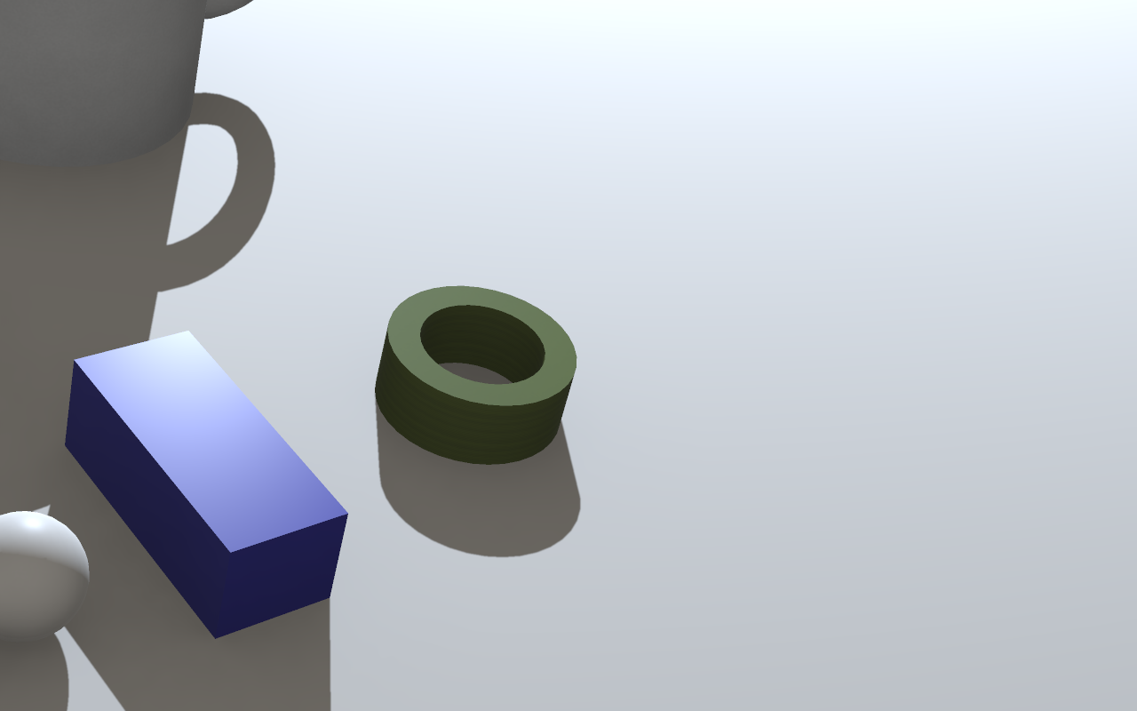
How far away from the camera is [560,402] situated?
51.8 cm

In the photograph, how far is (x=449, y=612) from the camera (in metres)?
0.471

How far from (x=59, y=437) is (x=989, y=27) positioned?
1.413 feet

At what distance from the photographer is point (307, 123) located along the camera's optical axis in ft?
2.041

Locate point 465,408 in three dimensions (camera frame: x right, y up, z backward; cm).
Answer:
(-2.5, -1.3, -50.4)

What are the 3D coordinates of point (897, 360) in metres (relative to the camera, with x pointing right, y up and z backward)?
(0.094, -0.001, -0.593)

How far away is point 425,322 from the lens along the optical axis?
525mm

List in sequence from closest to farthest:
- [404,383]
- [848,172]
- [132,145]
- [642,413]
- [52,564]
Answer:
[52,564], [404,383], [642,413], [132,145], [848,172]

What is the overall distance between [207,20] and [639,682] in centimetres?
29.0

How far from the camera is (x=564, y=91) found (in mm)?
672

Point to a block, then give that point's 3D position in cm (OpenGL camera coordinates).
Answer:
(204,482), at (-7.8, -2.7, -44.9)

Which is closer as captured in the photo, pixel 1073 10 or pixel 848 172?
pixel 848 172

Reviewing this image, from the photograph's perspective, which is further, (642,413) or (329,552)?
(642,413)

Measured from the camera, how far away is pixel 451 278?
22.64 inches

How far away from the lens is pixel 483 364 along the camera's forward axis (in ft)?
1.790

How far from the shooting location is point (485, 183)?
0.618 meters

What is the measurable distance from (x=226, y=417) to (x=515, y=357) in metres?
0.097

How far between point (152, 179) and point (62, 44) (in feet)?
0.156
